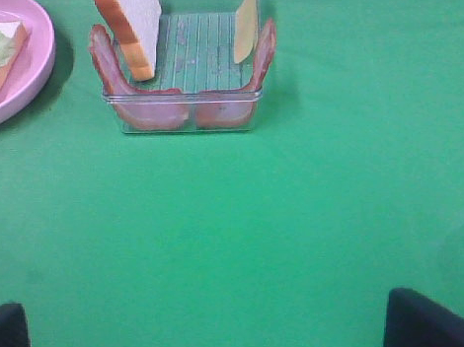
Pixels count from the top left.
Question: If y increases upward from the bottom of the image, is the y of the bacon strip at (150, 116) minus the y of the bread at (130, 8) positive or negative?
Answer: negative

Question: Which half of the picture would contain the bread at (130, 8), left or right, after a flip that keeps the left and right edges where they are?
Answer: left

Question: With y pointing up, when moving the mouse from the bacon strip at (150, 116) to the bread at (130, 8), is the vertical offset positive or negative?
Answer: positive

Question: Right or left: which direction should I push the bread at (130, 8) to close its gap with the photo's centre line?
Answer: right

